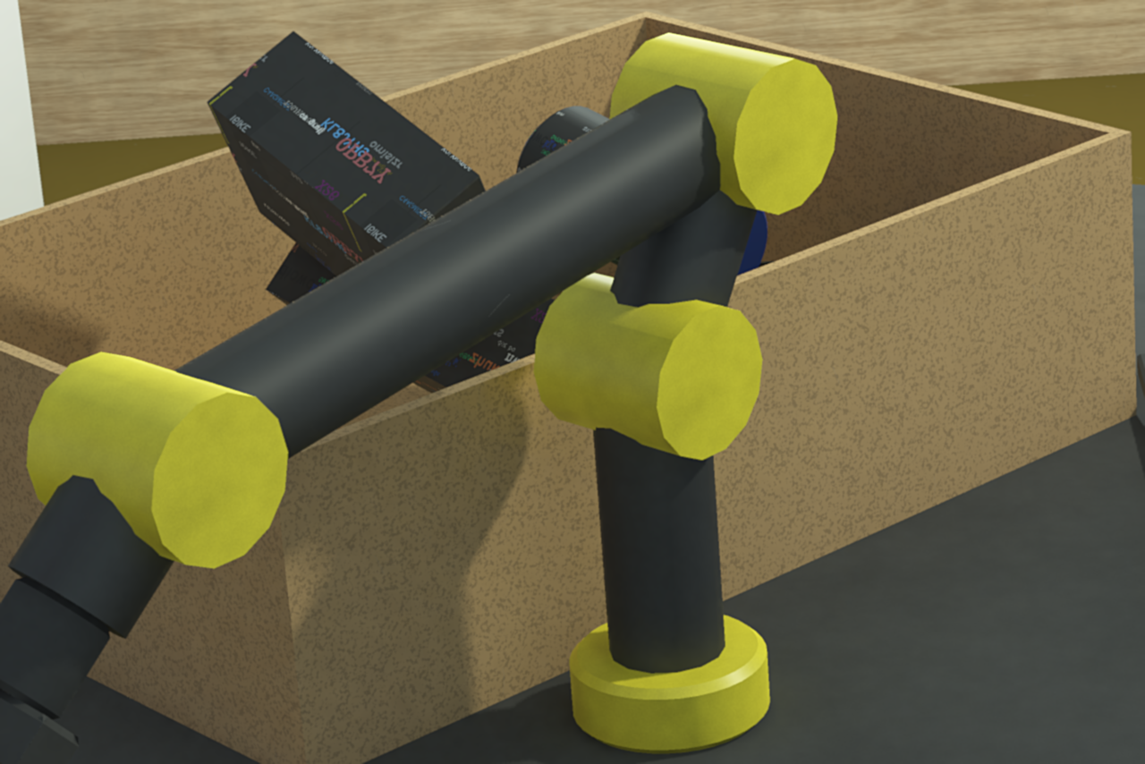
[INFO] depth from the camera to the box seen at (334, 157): 2.07 m
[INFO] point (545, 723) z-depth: 1.95 m
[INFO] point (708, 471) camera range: 1.89 m
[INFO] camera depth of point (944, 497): 2.17 m
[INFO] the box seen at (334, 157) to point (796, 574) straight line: 0.33 m
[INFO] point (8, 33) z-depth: 4.29 m
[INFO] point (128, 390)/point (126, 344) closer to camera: Point (128, 390)
